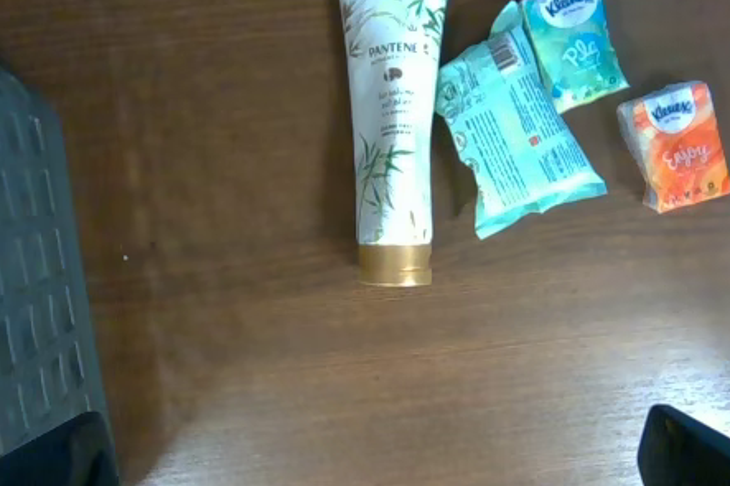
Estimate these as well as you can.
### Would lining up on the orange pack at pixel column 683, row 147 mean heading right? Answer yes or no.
yes

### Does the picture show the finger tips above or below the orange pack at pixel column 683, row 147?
below

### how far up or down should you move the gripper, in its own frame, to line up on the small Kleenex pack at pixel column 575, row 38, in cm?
up 4.5 cm

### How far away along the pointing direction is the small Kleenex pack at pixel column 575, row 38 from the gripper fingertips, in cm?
around 27.6 cm

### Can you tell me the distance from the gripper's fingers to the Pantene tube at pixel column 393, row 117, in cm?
around 25.2 cm

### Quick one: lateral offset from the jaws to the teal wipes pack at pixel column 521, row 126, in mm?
right 86 mm

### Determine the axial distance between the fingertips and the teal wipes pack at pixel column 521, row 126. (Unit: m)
around 0.255 m

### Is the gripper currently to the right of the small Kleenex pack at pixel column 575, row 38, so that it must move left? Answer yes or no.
no

